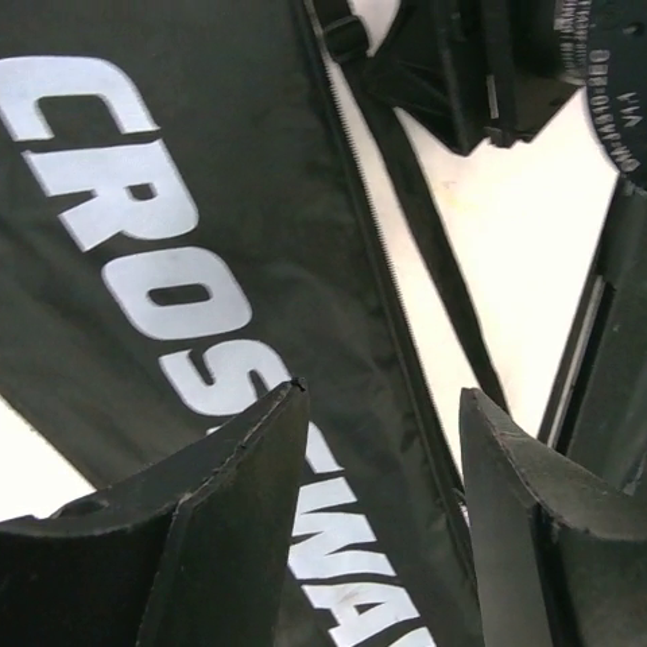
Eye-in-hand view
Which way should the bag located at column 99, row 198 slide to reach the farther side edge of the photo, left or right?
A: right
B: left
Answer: A
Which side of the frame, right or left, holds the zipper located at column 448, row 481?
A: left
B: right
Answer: B
